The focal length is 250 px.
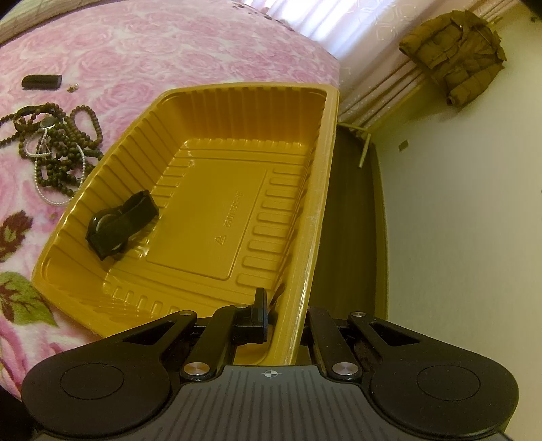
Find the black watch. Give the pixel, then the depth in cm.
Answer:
(120,224), 19.3 cm

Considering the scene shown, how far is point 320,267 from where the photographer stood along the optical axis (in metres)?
1.16

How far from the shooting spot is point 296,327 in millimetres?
104

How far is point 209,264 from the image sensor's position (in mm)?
200

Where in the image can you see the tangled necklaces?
[54,142]

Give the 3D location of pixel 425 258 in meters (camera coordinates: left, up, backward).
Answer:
(-0.763, -0.116, -1.072)

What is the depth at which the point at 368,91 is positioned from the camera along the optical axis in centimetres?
154.1

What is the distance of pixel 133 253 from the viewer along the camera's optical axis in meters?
0.21

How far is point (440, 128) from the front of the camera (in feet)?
4.23

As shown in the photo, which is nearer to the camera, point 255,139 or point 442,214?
point 255,139

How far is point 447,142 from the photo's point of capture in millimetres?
1194

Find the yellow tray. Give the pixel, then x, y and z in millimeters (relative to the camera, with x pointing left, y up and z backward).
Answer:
(210, 217), at (53, 15, -224)

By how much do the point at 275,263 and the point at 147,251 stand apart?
0.12 m

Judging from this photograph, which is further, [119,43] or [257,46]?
[257,46]

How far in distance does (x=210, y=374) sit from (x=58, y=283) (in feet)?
0.60

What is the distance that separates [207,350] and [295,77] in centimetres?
72.2

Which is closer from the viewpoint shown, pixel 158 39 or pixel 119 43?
pixel 119 43

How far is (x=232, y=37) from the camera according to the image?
1.942 ft

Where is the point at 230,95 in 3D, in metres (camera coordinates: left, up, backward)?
(0.043, 0.153, -0.248)

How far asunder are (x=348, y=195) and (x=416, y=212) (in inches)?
17.24
